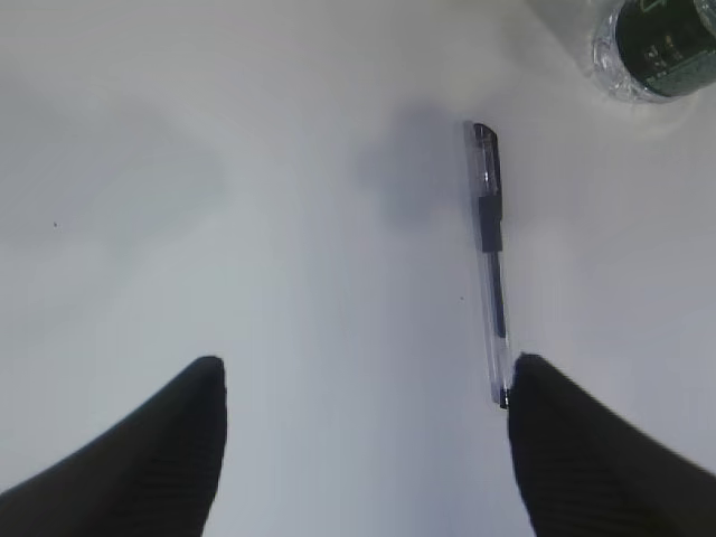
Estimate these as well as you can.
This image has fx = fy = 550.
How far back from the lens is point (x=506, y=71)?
~29.7 cm
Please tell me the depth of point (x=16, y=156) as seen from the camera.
~27.0 cm
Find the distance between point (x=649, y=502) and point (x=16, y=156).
~29.6 cm
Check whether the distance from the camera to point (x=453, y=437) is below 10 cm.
no
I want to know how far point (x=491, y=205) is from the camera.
~28.9 cm
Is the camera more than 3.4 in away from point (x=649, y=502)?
no
